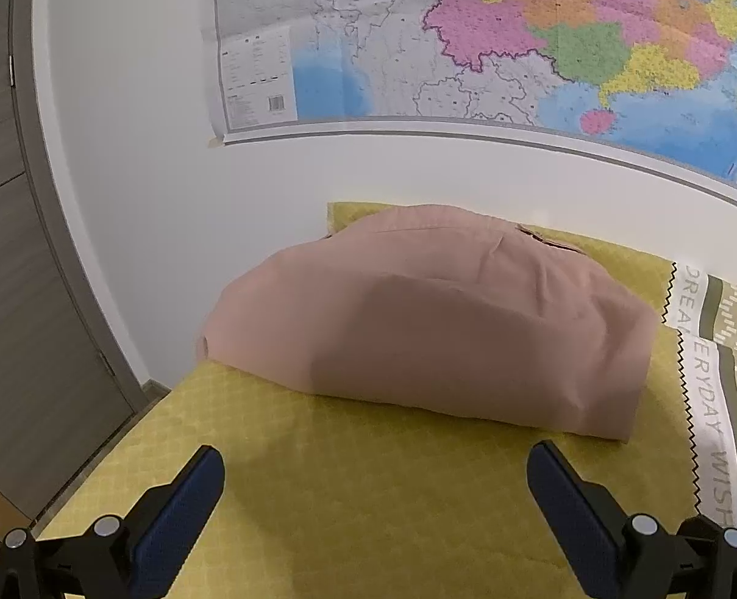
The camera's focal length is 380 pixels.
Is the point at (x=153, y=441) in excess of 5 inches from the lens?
yes
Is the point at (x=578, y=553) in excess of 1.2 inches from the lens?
yes
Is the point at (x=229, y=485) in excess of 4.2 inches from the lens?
yes
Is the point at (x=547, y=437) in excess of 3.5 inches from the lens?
yes
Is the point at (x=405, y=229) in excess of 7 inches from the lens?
yes
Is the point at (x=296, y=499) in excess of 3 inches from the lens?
yes
